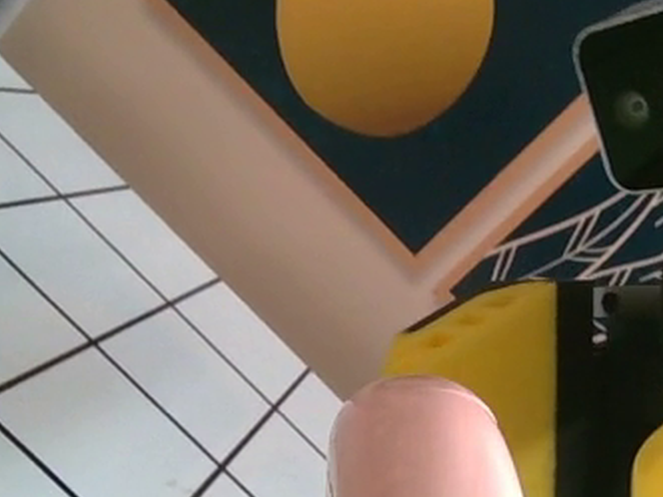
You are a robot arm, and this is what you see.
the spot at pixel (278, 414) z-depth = 21 in
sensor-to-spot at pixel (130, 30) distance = 28 in
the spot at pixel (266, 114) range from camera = 27 in
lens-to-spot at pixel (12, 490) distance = 13 in
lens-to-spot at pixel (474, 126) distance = 26 in
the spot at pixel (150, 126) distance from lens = 28 in
